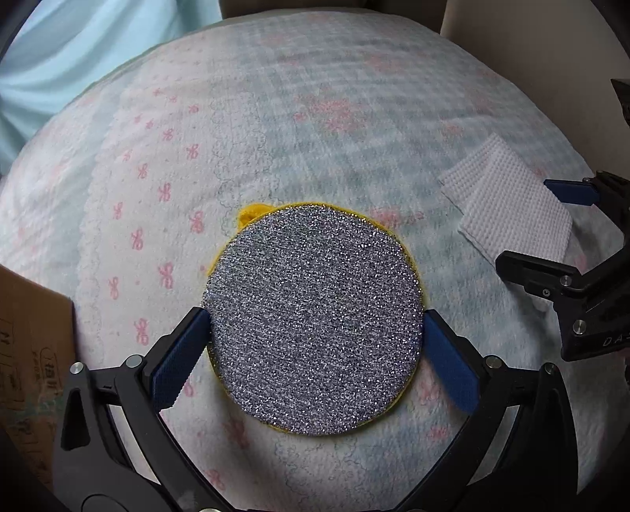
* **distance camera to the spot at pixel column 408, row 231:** 123 millimetres
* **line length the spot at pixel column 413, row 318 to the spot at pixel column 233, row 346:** 79 millimetres
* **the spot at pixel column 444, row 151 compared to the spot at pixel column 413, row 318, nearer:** the spot at pixel column 413, row 318
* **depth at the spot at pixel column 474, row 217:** 124 millimetres
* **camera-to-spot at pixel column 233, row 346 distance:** 93 millimetres
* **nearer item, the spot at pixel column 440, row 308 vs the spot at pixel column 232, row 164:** the spot at pixel column 440, row 308
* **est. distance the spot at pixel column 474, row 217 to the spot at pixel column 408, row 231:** 48 millimetres
